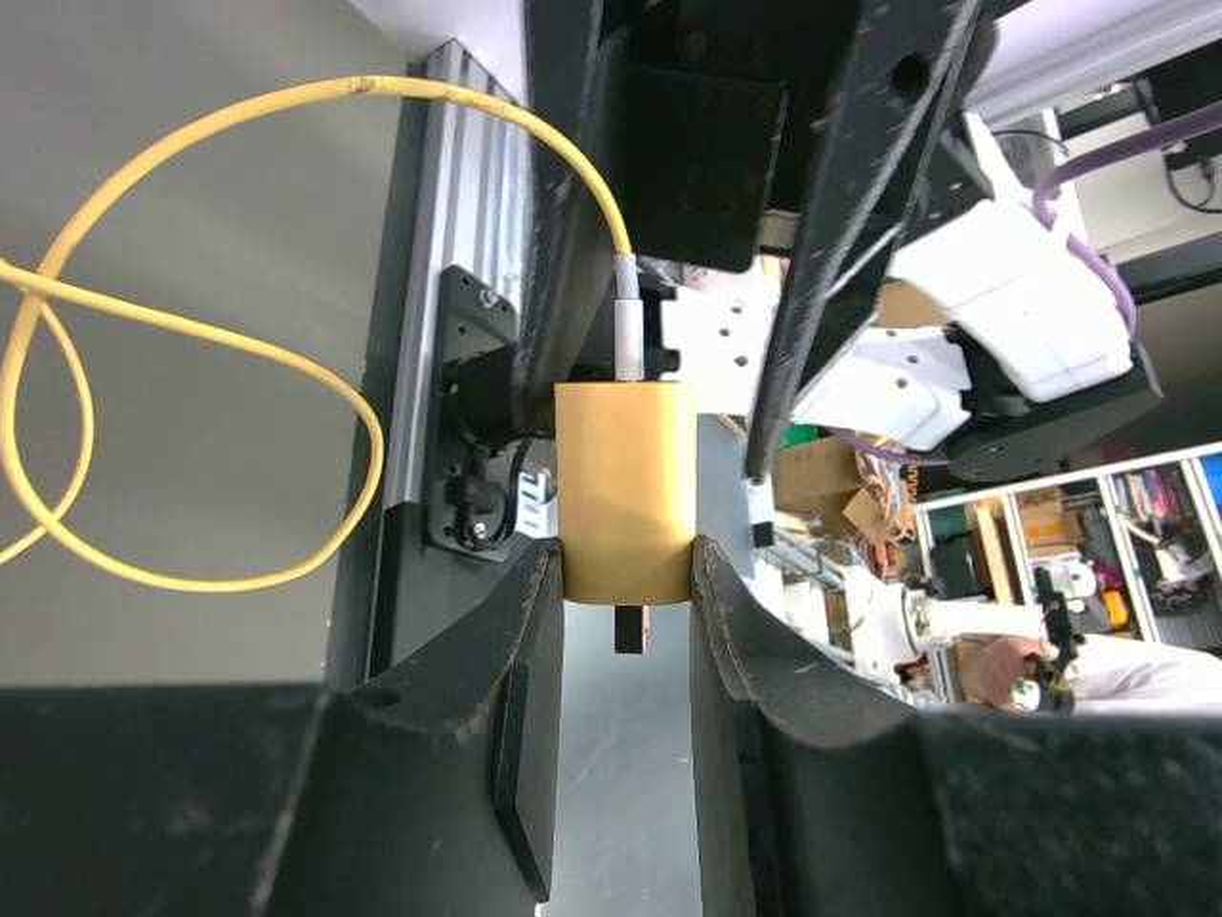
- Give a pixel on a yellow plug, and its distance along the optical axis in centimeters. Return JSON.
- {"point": [629, 478], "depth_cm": 14}
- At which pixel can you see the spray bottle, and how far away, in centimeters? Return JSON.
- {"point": null, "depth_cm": null}
